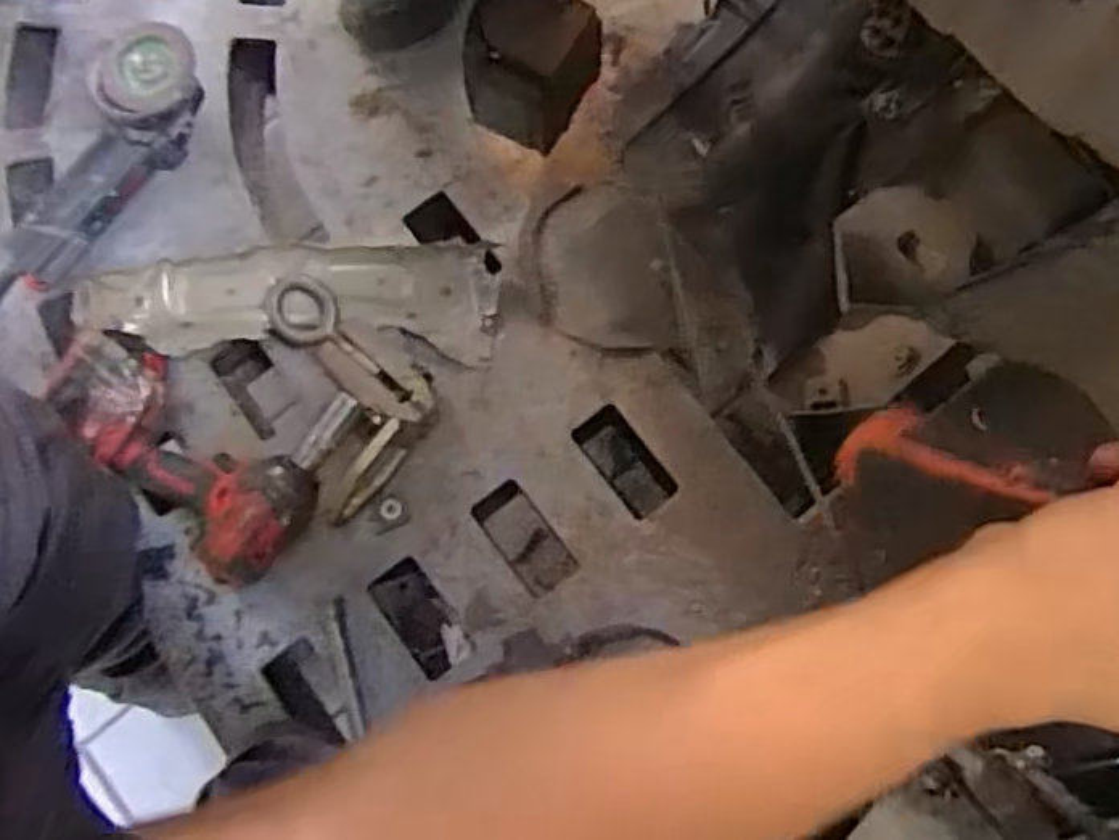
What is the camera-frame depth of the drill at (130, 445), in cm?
86.4
